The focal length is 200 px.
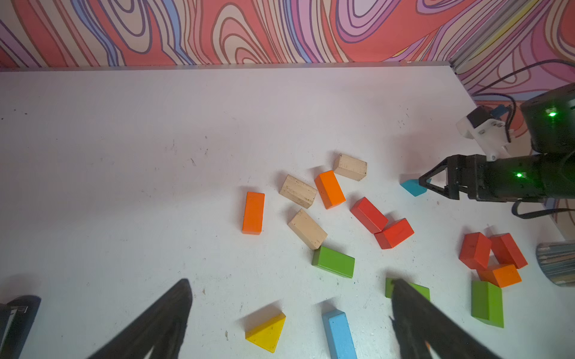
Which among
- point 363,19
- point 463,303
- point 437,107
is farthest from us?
point 437,107

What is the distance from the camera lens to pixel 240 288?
0.986 feet

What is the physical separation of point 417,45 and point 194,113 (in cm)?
65.1

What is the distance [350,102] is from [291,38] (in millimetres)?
199

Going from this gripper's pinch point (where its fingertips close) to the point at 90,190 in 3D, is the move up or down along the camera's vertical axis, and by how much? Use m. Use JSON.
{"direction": "up", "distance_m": 0.030}

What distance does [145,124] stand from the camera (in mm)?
365

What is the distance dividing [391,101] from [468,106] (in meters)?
0.27

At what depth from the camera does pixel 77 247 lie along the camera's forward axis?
0.914ft

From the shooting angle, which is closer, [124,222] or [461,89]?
[124,222]

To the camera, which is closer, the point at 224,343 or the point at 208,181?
the point at 224,343

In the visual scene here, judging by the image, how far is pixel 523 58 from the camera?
54.9cm

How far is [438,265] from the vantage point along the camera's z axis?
38.2cm

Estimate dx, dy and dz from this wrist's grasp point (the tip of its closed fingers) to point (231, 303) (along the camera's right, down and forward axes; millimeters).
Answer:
(-83, 123, 196)

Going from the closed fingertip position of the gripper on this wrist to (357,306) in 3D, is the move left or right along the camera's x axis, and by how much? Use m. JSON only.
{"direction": "right", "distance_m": 0.111}

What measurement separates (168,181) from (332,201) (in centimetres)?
28.4

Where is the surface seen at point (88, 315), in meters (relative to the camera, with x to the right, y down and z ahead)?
(-0.255, 0.167, 0.256)

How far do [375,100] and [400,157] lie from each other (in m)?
0.15

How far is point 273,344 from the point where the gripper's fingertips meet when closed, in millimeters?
231

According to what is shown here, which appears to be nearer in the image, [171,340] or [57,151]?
[171,340]

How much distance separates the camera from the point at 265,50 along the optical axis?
0.48m

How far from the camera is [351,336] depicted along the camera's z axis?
28.4 centimetres

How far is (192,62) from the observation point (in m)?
0.45

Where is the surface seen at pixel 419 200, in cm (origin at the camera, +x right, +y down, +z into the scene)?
(27.8, 4.9, 42.8)

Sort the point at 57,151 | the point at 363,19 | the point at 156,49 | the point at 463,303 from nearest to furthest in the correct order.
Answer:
the point at 57,151 < the point at 463,303 < the point at 156,49 < the point at 363,19

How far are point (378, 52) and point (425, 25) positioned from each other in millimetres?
128

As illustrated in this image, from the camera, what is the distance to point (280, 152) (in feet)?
1.32

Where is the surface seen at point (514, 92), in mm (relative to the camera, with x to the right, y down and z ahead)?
(648, -226, 576)
